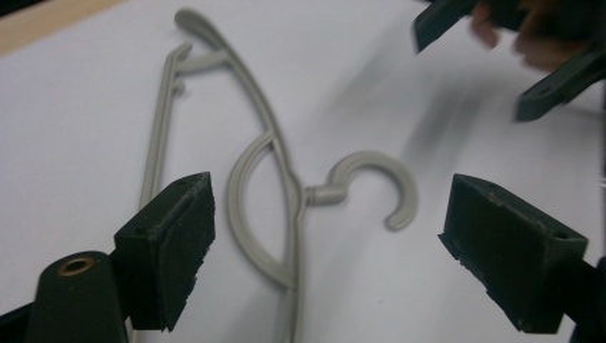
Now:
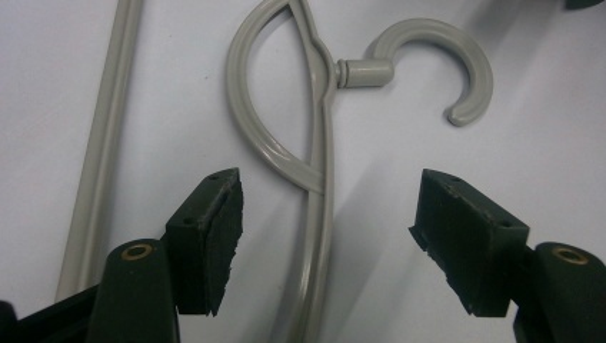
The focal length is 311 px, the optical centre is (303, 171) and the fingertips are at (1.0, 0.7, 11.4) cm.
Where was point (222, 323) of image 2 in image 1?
out of view
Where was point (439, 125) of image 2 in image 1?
[380, 231]
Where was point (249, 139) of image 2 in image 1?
[241, 245]
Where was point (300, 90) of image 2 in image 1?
[280, 210]
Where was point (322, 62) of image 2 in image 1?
[296, 187]
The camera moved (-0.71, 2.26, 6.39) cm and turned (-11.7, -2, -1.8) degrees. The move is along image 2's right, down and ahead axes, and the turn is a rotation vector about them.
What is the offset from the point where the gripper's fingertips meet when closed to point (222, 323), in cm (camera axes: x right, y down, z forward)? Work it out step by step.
Match in image 1: out of view, so can't triangulate
Estimated depth ≈ 11.3 cm
Right of the camera = (x - centre x) * depth / focal length = (222 - 303) * 11.3 / 311 = -2.9 cm
Down from the camera = (y - centre y) * depth / focal length = (323 - 171) * 11.3 / 311 = 5.5 cm
Offset = (right, down, depth) - fingertips = (-2.9, 5.5, 11.3) - (1.0, 0.7, 11.4) = (-3.9, 4.8, -0.1) cm
Would closing now pinch that exact spot? no
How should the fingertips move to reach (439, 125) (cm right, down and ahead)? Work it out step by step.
Match in image 1: (380, 231)
Lens distortion: small
Without the rotation = (380, 231) rotated by (11.7, 2, 1.8) degrees = (389, 170)
Parallax in x = 389 - 439 = -50 px
Pixels from centre = 389 - 303 = 86 px
Depth = (focal length * move right - pixels from centre * move ahead) / parallax = (311 * (-0.71) - 86 * 6.39) / (-50) = (-220.81 - 549.54) / (-50) = -770.35 / (-50) = 15.4 cm
Right of the camera = (x - centre x) * depth / focal length = (439 - 303) * 15.4 / 311 = 6.7 cm
Down from the camera = (y - centre y) * depth / focal length = (125 - 171) * 15.4 / 311 = -2.3 cm
Offset = (right, down, depth) - fingertips = (6.7, -2.3, 15.4) - (1.0, 0.7, 11.4) = (5.7, -3.0, 4.0) cm
Would closing now pinch that exact spot? no
